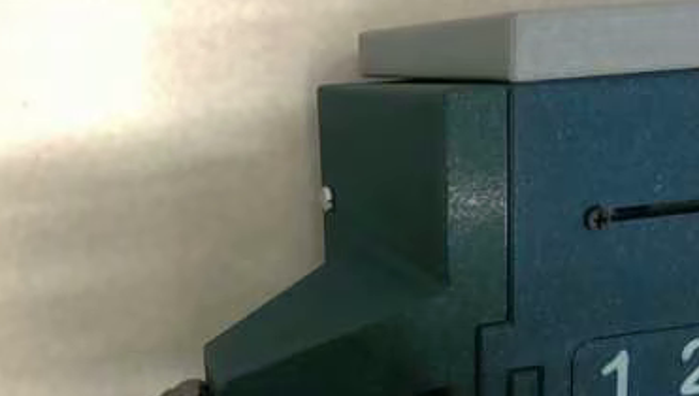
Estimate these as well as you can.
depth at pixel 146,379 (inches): 7.4
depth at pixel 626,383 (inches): 5.5
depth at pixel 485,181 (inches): 5.1
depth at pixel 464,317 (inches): 5.1
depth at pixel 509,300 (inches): 5.2
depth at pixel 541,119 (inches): 5.2
